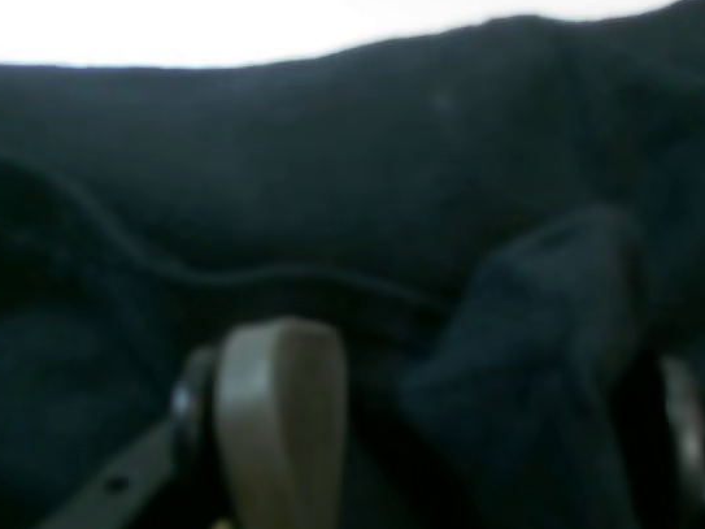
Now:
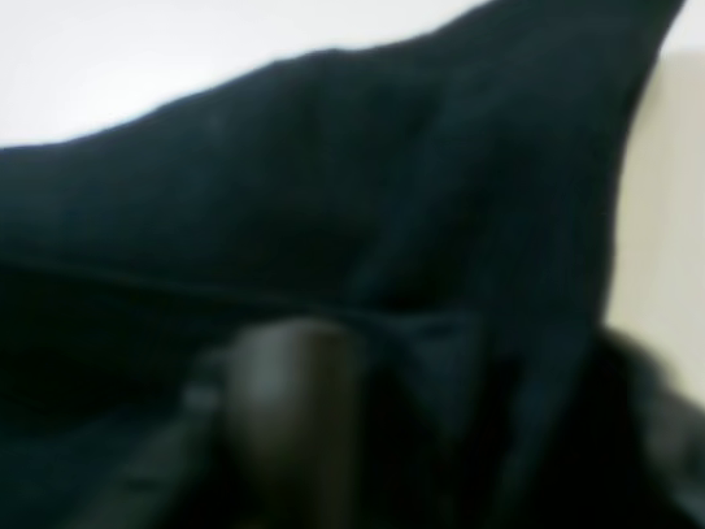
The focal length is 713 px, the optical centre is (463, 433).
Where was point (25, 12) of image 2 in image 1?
out of view
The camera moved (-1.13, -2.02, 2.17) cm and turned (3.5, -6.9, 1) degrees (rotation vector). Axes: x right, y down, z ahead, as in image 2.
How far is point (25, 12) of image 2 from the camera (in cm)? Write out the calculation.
Same point in image 1: out of view, so can't triangulate
Depth by eye ≈ 16.8 cm
